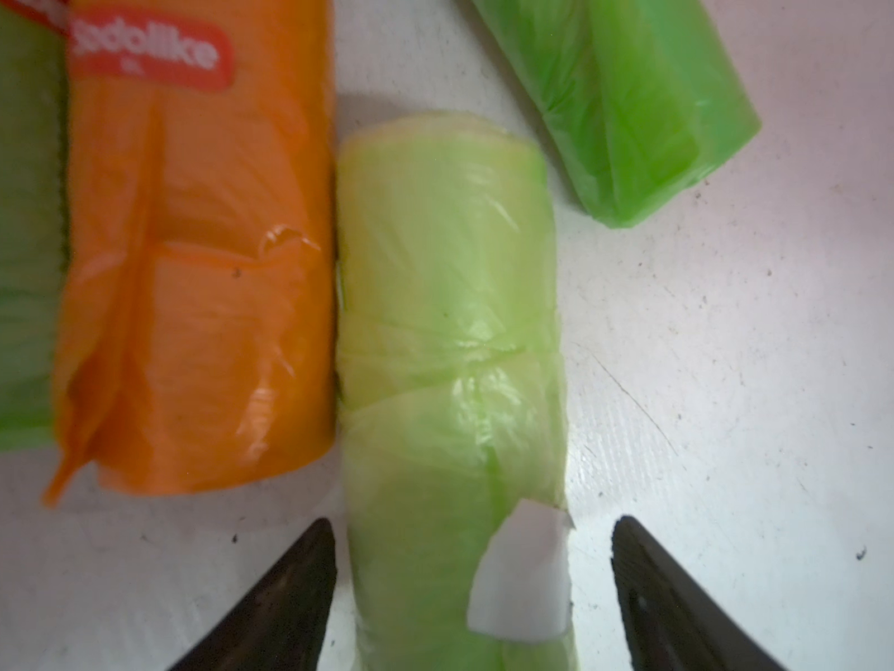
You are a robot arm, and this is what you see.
Query: Suppose a pointer is wrongly resting on the bright green roll at (x=645, y=105) instead of the pale green roll at (x=442, y=348). To fix it, should it slide left or right in the picture?
Result: Left.
Query: If you sort the bright green roll at (x=645, y=105) and the orange roll at (x=191, y=291) by x ascending, which is at index 0, the orange roll at (x=191, y=291) or the bright green roll at (x=645, y=105)?
Result: The orange roll.
Query: When the orange roll at (x=191, y=291) is pulled away from the pale green roll at (x=442, y=348), which side of the orange roll at (x=191, y=291) goes last, right or left?
Result: Right.
